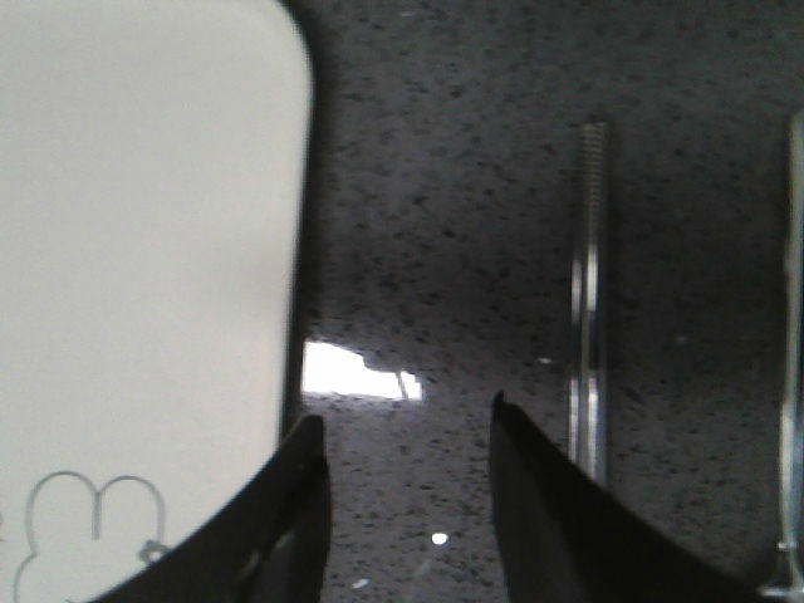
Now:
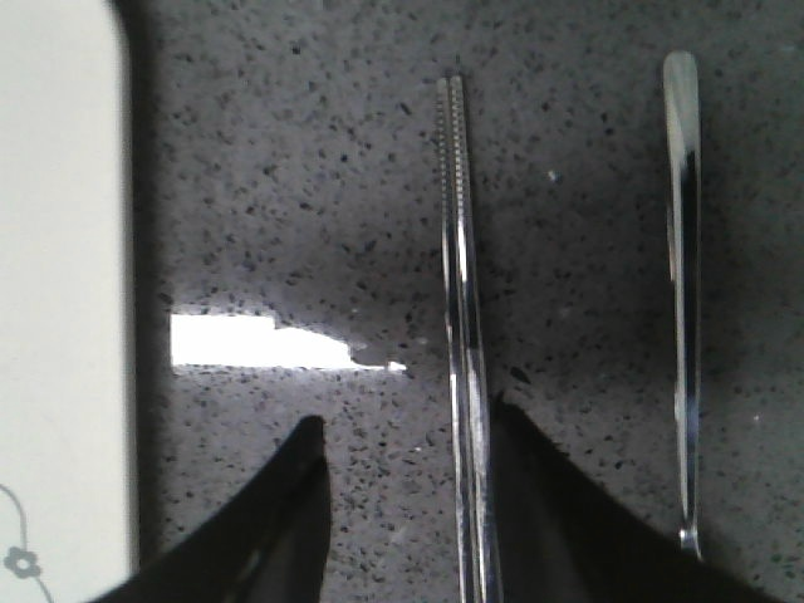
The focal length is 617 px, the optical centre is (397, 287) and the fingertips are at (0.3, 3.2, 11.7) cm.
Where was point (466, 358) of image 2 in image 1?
[586, 378]
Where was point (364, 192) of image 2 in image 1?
[504, 223]
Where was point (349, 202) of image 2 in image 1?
[490, 232]
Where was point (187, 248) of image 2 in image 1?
[338, 268]
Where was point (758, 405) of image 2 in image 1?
out of view
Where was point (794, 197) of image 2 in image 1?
out of view
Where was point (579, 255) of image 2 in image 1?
[699, 288]
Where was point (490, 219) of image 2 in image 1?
[618, 251]
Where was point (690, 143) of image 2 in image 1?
out of view
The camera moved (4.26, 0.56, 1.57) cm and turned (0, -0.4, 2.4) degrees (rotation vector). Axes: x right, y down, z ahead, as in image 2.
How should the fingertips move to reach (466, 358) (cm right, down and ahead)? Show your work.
Match in image 1: (586, 378)
Lens distortion: small
Corrected for the turn = (586, 378) rotated by (0, 0.4, -2.4) degrees = (594, 370)
Disparity in x = 594 − 466 = 128 px
Pixels from centre = 594 − 397 = 197 px
Depth = (focal length × move right − pixels from centre × move ahead) / disparity = (617 × 4.26 − 197 × 1.57) / 128 = (2628.42 − 309.29) / 128 = 2319.13 / 128 = 18.1 cm
Right of the camera = (x − centre x) × depth / focal length = (466 − 397) × 18.1 / 617 = 2.0 cm
Down from the camera = (y − centre y) × depth / focal length = (358 − 287) × 18.1 / 617 = 2.1 cm
Offset = (right, down, depth) − fingertips = (2.0, 2.1, 18.1) − (0.3, 3.2, 11.7) = (1.7, -1.1, 6.4) cm
Between the fingers? no
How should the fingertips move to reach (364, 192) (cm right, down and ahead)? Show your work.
Match in image 1: (504, 223)
Lens distortion: small
Corrected for the turn = (504, 223) rotated by (0, 0.4, -2.4) degrees = (506, 218)
Disparity in x = 506 − 364 = 142 px
Pixels from centre = 506 − 397 = 109 px
Depth = (focal length × move right − pixels from centre × move ahead) / disparity = (617 × 4.26 − 109 × 1.57) / 142 = (2628.42 − 171.13) / 142 = 2457.29 / 142 = 17.3 cm
Right of the camera = (x − centre x) × depth / focal length = (364 − 397) × 17.3 / 617 = -0.9 cm
Down from the camera = (y − centre y) × depth / focal length = (192 − 287) × 17.3 / 617 = -2.7 cm
Offset = (right, down, depth) − fingertips = (-0.9, -2.7, 17.3) − (0.3, 3.2, 11.7) = (-1.2, -5.9, 5.6) cm
Between the fingers? no
